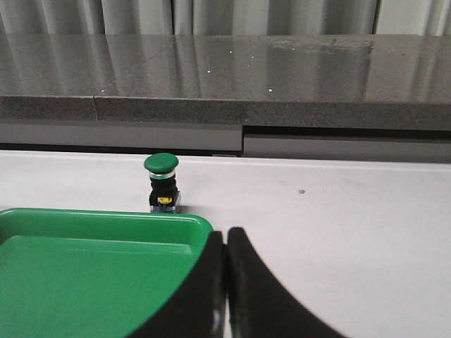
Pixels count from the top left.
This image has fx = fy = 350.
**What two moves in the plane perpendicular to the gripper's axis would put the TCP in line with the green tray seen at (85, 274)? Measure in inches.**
Move the gripper 5.5 in left and 6.0 in down.

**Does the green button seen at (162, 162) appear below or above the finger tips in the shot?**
The green button seen at (162, 162) appears above the finger tips in the shot.

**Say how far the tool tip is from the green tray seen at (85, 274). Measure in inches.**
approx 10.8 in

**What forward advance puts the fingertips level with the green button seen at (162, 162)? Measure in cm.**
26.2 cm or so.

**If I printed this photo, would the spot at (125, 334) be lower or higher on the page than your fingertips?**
In the photo, the spot at (125, 334) appears lower than the fingertips.

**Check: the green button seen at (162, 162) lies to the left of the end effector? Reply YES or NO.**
YES

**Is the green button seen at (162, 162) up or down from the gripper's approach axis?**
Go down.

